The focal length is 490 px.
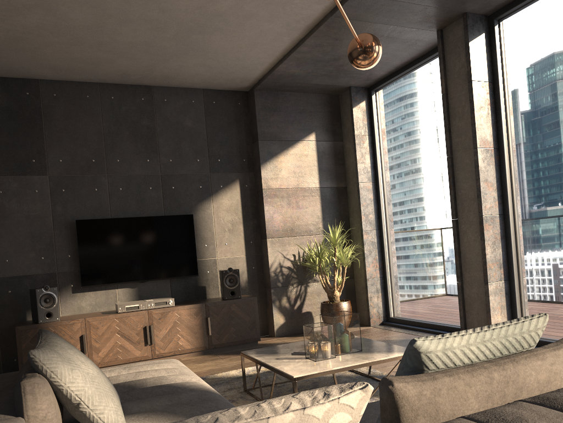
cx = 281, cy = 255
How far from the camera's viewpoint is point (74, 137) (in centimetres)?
523

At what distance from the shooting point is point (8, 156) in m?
4.97

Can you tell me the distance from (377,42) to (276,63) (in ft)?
9.19

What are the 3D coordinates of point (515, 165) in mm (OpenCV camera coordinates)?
(2078, -803, 4313)

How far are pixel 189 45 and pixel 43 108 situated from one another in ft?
5.78

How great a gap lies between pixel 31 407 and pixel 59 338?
1.74ft

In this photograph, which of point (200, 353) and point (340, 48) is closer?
point (340, 48)

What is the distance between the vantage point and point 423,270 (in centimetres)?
554

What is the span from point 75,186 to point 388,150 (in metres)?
3.64

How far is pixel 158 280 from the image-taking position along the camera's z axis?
5.55m

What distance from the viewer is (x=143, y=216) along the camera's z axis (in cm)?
550

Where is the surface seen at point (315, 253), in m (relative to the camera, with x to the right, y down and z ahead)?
(0.40, -0.03, 5.59)

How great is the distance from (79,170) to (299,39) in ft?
8.79

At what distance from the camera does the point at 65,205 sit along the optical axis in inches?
204

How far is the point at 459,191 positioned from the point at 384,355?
2173 mm

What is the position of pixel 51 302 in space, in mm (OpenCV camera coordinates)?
(-2220, 448, 4684)

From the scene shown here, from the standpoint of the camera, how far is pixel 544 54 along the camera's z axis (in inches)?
157

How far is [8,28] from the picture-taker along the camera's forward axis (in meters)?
4.01

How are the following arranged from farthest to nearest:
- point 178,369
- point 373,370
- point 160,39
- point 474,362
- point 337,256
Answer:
point 337,256 > point 160,39 > point 373,370 > point 178,369 > point 474,362

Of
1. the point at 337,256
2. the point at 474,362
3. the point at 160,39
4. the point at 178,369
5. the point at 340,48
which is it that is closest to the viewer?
the point at 474,362

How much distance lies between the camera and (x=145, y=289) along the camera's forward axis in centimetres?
549

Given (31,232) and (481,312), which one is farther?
(31,232)

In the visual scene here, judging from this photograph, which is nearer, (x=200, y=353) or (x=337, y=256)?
(x=200, y=353)
